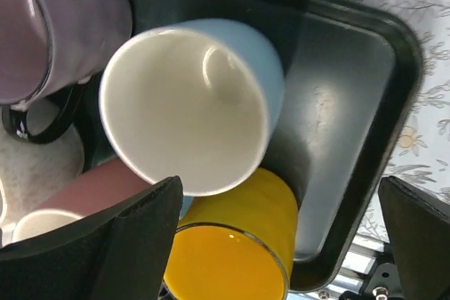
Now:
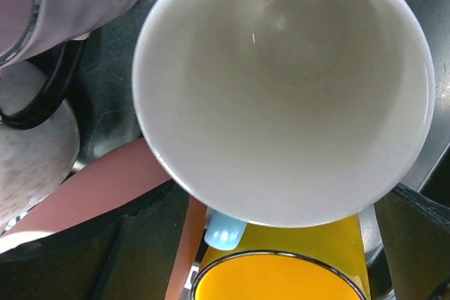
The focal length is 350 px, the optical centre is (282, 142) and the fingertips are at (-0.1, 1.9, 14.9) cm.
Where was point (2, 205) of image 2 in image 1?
[26, 199]
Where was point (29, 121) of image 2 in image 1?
[47, 139]
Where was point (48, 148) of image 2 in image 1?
[60, 160]
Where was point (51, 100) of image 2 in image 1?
[62, 124]
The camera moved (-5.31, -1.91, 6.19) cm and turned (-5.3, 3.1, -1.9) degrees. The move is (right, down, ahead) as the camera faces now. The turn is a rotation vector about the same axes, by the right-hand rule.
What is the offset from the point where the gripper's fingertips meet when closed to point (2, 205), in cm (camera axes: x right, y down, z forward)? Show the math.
In image 1: (26, 199)
Lens distortion: small
Corrected for the turn = (26, 199) rotated by (5.3, -3.1, 1.9) degrees = (-3, 159)
Disparity in y = 159 - 205 = -46 px
Pixels from centre = 159 - 142 = 17 px
Depth = (focal length · move down - pixels from centre · move ahead) / disparity = (350 · (-1.91) - 17 · 6.19) / (-46) = (-668.5 - 105.23) / (-46) = -773.73 / (-46) = 16.8 cm
Right of the camera ≈ -13.7 cm
Down from the camera ≈ 3.1 cm
From the fingertips = (right, down, depth) - fingertips = (-13.7, 3.1, 16.8) - (-0.1, 1.9, 14.9) = (-13.6, 1.2, 1.9) cm
Would closing now pinch that exact spot? no
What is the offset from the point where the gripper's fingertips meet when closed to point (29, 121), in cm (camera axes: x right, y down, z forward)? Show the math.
In image 1: (47, 139)
Lens distortion: small
Corrected for the turn = (47, 139) rotated by (5.3, -3.1, 1.9) degrees = (18, 97)
Disparity in y = 97 - 121 = -24 px
Pixels from centre = 97 - 142 = -45 px
Depth = (focal length · move down - pixels from centre · move ahead) / disparity = (350 · (-1.91) - (-45) · 6.19) / (-24) = (-668.5 - (-278.55)) / (-24) = -389.95 / (-24) = 16.2 cm
Right of the camera ≈ -11.9 cm
Down from the camera ≈ -1.0 cm
From the fingertips = (right, down, depth) - fingertips = (-11.9, -1.0, 16.2) - (-0.1, 1.9, 14.9) = (-11.8, -2.9, 1.3) cm
Would closing now pinch that exact spot? no
